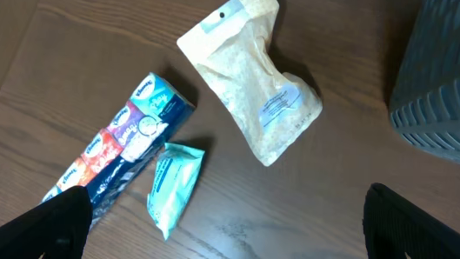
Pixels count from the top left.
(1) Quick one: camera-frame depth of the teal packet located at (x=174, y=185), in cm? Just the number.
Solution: 37.0
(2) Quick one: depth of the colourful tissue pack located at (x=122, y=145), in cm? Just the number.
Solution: 38.6
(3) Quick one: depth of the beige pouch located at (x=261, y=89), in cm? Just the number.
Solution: 37.0
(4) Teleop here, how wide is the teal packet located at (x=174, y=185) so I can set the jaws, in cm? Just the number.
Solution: 5.3
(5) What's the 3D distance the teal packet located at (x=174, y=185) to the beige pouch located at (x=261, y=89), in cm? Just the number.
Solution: 17.0
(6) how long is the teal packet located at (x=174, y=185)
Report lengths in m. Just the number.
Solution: 0.120
